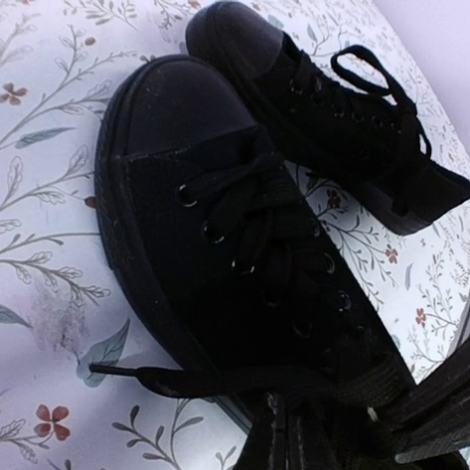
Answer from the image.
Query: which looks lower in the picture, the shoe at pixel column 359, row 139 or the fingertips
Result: the fingertips
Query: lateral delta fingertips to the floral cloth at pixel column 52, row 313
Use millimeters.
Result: 88 millimeters to the left
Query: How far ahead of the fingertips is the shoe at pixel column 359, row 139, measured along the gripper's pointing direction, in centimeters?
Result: 14.9 centimeters
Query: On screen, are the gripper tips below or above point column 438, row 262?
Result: below
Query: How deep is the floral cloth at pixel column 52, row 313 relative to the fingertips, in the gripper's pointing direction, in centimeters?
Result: 1.8 centimeters
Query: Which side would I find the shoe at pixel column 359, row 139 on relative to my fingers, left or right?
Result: right
